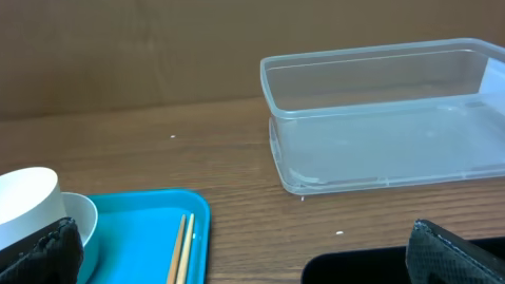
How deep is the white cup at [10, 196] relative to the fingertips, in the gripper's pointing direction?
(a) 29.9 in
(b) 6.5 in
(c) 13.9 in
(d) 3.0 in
(b)
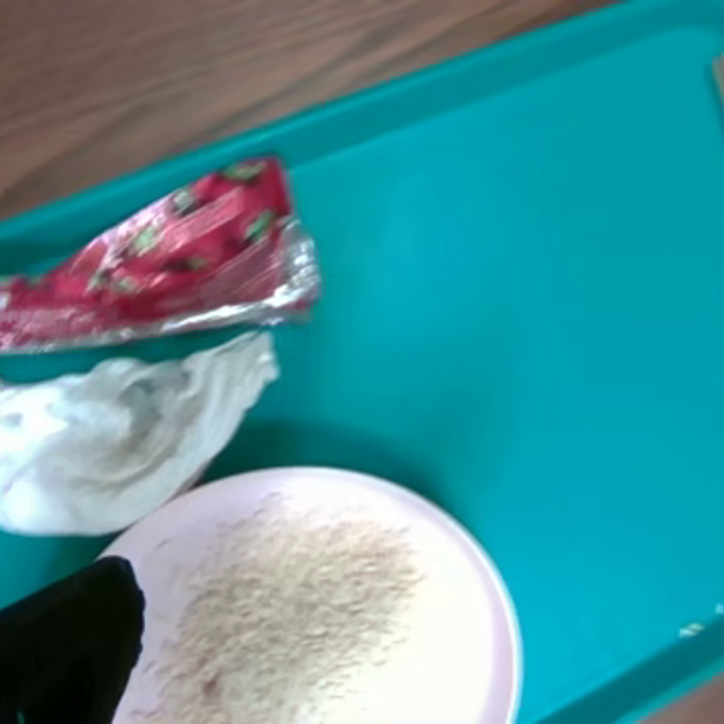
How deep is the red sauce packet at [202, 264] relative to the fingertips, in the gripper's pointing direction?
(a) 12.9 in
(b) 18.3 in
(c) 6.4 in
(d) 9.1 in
(c)
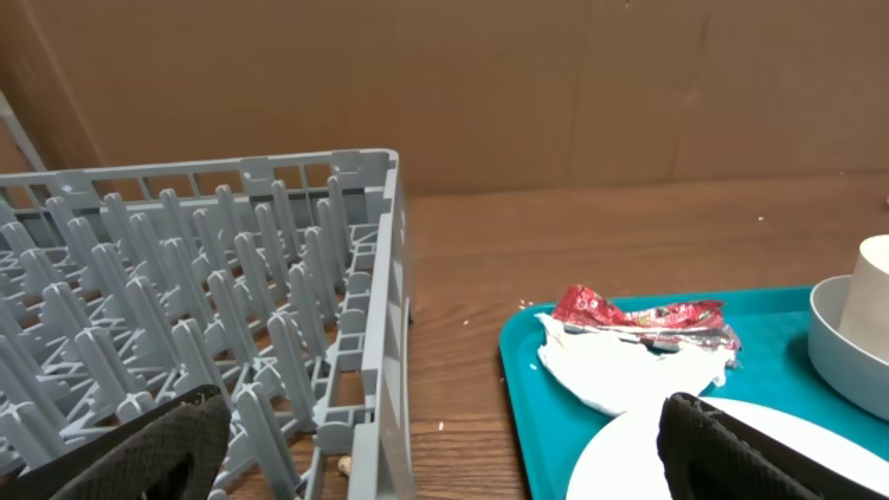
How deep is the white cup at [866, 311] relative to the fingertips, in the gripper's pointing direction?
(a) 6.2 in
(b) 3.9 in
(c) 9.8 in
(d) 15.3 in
(a)
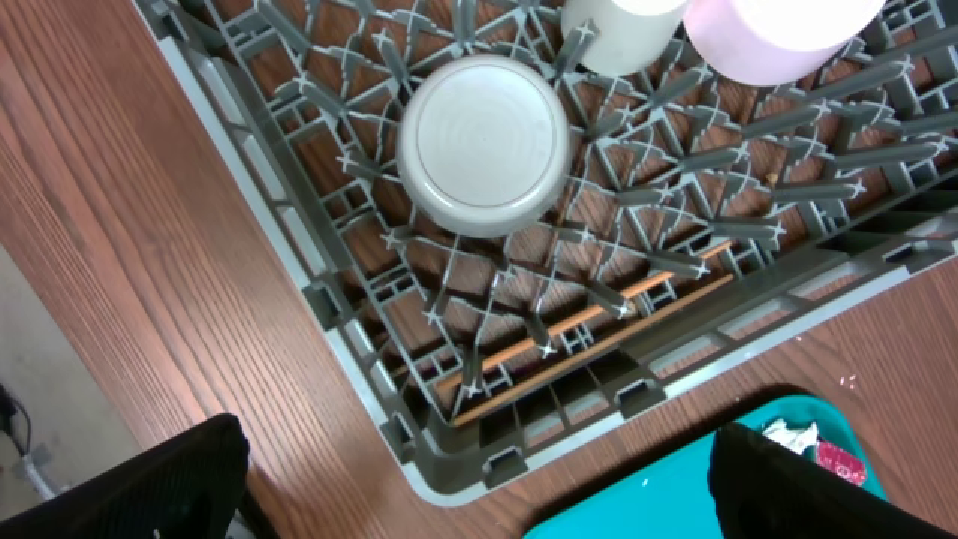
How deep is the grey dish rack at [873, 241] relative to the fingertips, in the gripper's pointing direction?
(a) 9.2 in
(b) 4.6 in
(a)
